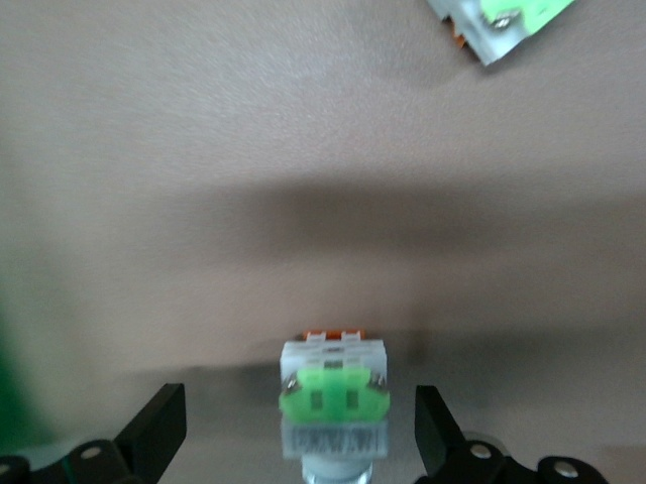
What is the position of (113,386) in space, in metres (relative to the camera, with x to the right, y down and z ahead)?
(-0.088, 0.058, 0.161)

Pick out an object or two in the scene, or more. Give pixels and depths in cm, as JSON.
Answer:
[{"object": "green button", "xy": [335, 398], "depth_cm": 13.0}]

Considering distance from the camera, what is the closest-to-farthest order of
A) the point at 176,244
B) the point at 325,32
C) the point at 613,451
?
the point at 325,32, the point at 176,244, the point at 613,451

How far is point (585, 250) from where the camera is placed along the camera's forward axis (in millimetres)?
141

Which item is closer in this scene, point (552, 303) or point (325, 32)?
point (325, 32)

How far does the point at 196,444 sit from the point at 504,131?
6.85 inches

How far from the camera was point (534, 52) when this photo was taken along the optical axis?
4.83 inches

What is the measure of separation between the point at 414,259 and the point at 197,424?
0.375ft

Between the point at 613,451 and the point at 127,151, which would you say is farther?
the point at 613,451

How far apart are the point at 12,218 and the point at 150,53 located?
0.079m

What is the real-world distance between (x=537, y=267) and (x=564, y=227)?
1.7 cm

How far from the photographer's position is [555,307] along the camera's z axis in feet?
0.483

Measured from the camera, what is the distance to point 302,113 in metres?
0.129

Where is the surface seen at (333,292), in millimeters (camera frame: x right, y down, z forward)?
(3, 18, 147)

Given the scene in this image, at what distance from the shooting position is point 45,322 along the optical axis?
15.3cm

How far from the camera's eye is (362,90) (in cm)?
12.7

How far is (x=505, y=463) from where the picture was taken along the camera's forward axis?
3.98 inches

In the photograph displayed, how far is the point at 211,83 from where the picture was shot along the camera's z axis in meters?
0.127
